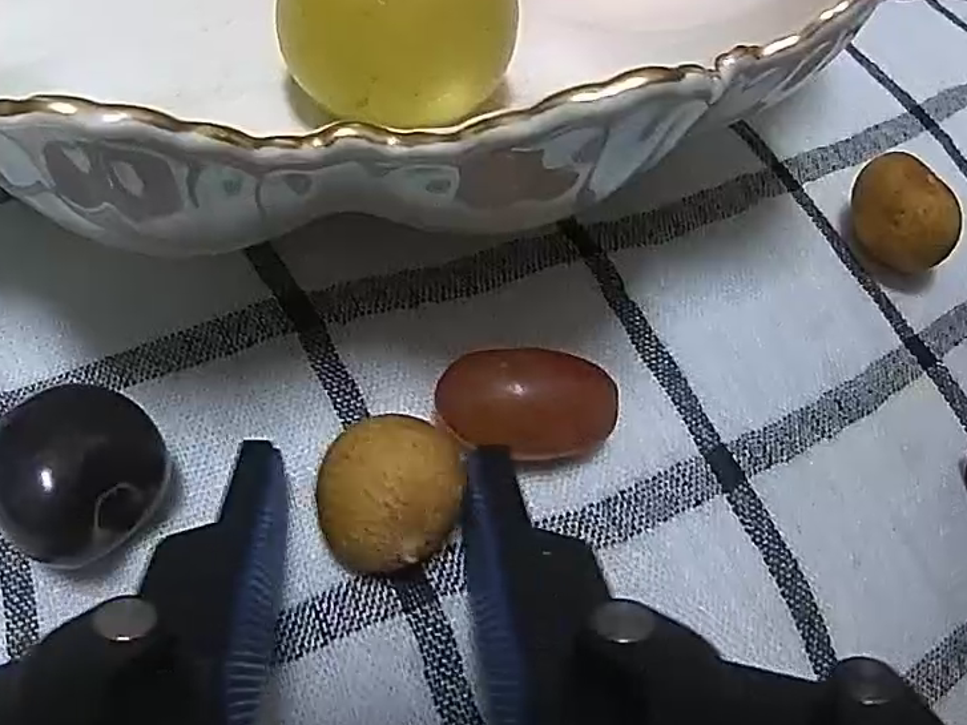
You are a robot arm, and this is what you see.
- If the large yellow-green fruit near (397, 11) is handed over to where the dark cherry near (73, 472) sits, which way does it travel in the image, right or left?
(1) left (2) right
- (1) left
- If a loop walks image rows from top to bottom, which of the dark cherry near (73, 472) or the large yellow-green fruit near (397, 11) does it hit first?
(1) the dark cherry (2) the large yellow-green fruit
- (2) the large yellow-green fruit
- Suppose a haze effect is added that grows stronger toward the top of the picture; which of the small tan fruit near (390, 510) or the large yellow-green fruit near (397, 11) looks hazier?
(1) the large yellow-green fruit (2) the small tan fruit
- (1) the large yellow-green fruit
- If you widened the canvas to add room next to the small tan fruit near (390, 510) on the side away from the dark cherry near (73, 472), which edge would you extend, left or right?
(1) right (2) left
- (1) right
